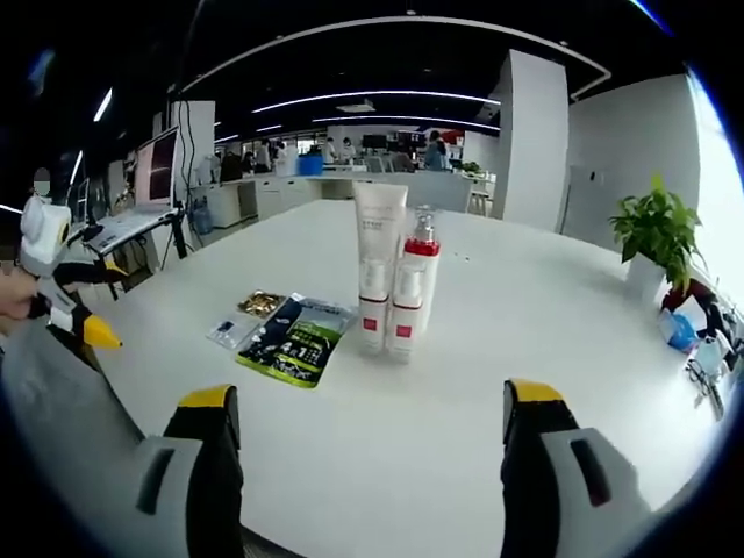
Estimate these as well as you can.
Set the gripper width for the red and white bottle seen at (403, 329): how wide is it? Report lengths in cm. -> 3.0
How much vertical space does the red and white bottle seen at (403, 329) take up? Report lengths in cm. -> 11.4
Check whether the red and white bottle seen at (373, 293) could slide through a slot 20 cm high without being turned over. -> yes
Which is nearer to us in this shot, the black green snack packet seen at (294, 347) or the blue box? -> black green snack packet
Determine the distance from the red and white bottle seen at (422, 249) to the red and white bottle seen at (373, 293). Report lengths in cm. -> 7.1
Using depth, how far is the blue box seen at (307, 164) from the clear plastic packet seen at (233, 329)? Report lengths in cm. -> 282.0
